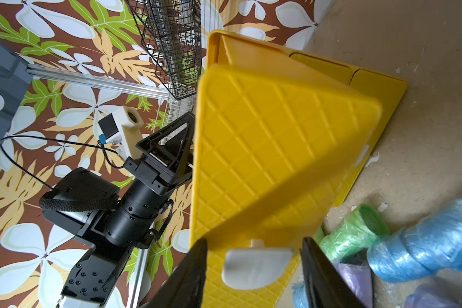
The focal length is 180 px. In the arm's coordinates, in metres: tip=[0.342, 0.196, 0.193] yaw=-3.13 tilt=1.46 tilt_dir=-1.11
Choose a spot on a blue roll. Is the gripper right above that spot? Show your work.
Blue roll: at (446, 235)
Spot straight below the gripper: (254, 248)
Offset right in the image ≈ -0.006 m (as if seen from straight overhead; perspective puts the point's pixel right of the landing spot)
Offset up in the image ≈ 0.016 m
Image right, in the arm's axes = (cos(yaw), sin(yaw)) = (cos(-3.13), sin(-3.13)) = (-1.000, -0.012)
Image up, in the arm's axes = (-sin(yaw), cos(yaw)) = (0.012, -1.000)
Move = offset right · image right + offset up · image up = -0.006 · (-1.000, -0.012) + 0.016 · (0.012, -1.000) = (0.006, -0.016) m
Goal = tip + move = (0.342, 0.196) + (0.006, -0.016) = (0.348, 0.180) m
Length of the move = √(0.006² + (-0.016)²) = 0.017 m
Lined up (within 0.02 m)? 0.017 < 0.02, so yes
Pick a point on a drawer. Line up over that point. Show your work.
Drawer: at (276, 138)
Spot straight below the gripper: (254, 248)
Offset right in the image ≈ 0.051 m
Offset up in the image ≈ 0.026 m
Image right, in the arm's axes = (cos(yaw), sin(yaw)) = (cos(-3.13), sin(-3.13)) = (-1.000, -0.012)
Image up, in the arm's axes = (-sin(yaw), cos(yaw)) = (0.012, -1.000)
Move = offset right · image right + offset up · image up = 0.051 · (-1.000, -0.012) + 0.026 · (0.012, -1.000) = (-0.051, -0.027) m
Goal = tip + move = (0.342, 0.196) + (-0.051, -0.027) = (0.291, 0.169) m
Length of the move = √((-0.051)² + (-0.027)²) = 0.058 m
Lined up before the move (within 0.02 m)? 0.058 ≥ 0.02, so no
